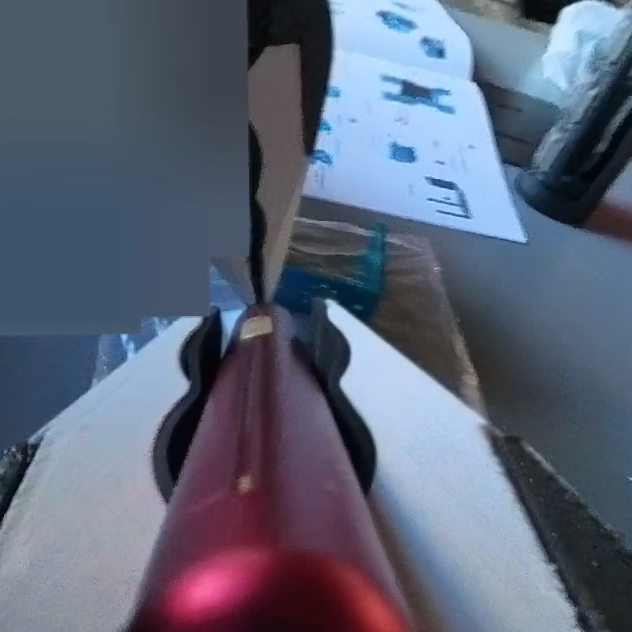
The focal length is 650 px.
how far is it point x=542, y=288 to point x=541, y=496
Use m.
Around 0.321m
What's the distance to point x=304, y=211 from the camera position in m?
Around 0.378m
From where the camera sits, does point x=542, y=288 lie nearer than point x=541, y=496?
No
For the log: distance between point x=259, y=360 and point x=60, y=553 in m?
Around 0.044m
Range to point x=427, y=88 in m?
Around 0.528m
Farther one, point x=259, y=360 or point x=60, y=553?
Point x=259, y=360
